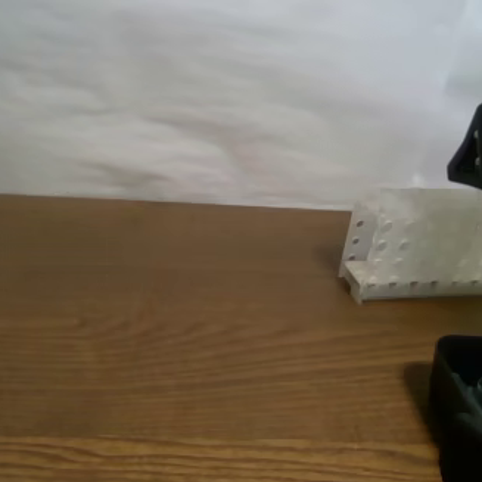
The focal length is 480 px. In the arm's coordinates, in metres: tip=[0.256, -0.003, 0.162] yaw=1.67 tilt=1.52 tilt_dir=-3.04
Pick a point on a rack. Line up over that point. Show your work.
Rack: pixel (448, 246)
Going straight down, the gripper lands: below the picture
Offset right in the picture ~ 0.223 m
Offset up in the picture ~ 0.337 m
Picture right, in the arm's axes = (cos(yaw), sin(yaw)) = (cos(1.67), sin(1.67)) = (-0.099, 0.995)
Picture up, in the arm's axes = (-sin(yaw), cos(yaw)) = (-0.995, -0.099)
Move = offset right * picture right + offset up * picture up = 0.223 * (-0.099, 0.995) + 0.337 * (-0.995, -0.099) = (-0.357, 0.189) m
Goal = tip + move = (0.256, -0.003) + (-0.357, 0.189) = (-0.101, 0.186) m
Length of the move = sqrt((-0.357)**2 + 0.189**2) = 0.404 m
Lined up before the move (within 0.02 m)? 0.404 >= 0.02, so no
